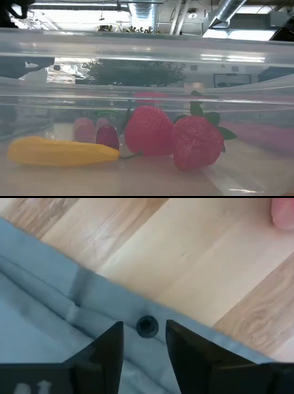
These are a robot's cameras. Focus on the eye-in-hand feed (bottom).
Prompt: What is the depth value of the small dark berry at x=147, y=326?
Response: 125 millimeters

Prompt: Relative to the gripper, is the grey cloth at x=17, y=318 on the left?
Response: yes

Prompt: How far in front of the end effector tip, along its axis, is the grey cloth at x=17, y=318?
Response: 13 millimeters

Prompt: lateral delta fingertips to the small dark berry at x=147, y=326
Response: right: 3 millimeters

